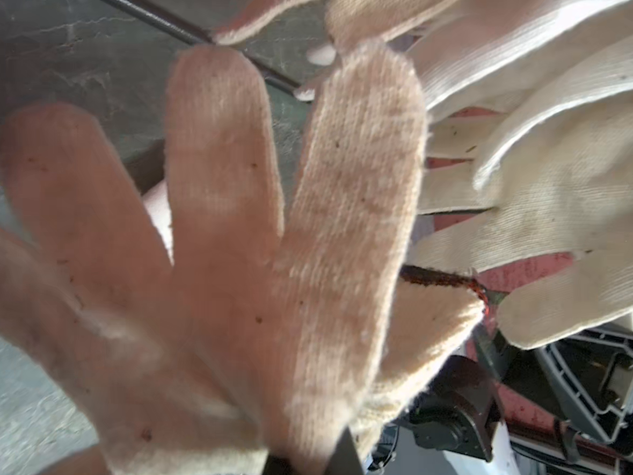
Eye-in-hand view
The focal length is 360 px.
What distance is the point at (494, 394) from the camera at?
40.7 centimeters.
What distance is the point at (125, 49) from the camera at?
25.1 centimeters.
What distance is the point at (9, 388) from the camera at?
21.2 centimeters.
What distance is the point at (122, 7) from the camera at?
24.6 centimeters.
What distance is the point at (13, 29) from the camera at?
20.3 centimeters.
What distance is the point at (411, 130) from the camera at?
7.3 centimeters.
